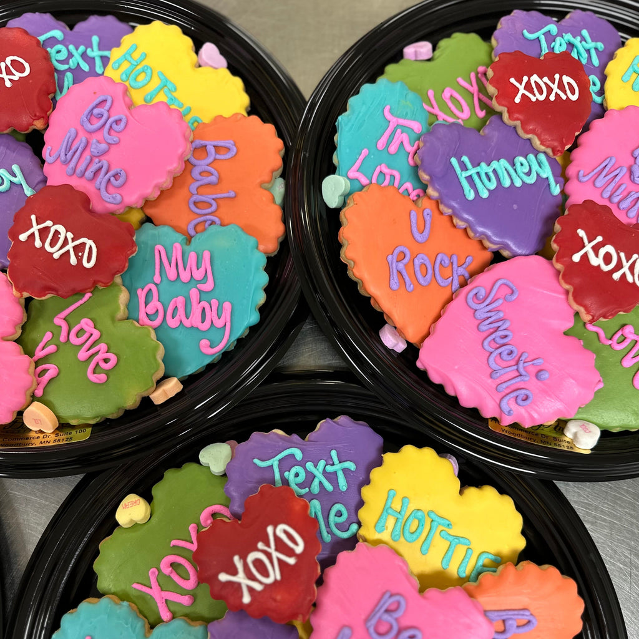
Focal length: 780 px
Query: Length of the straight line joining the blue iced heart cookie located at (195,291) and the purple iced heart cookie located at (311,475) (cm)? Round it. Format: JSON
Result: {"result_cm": 12}
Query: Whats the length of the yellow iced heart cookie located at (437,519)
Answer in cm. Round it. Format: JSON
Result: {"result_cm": 9}
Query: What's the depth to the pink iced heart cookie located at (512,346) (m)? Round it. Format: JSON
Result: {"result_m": 0.40}
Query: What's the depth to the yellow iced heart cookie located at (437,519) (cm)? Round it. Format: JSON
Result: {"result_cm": 41}
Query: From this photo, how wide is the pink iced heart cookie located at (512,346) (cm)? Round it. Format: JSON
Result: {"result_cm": 9}
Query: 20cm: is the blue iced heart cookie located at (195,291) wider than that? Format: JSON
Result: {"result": false}
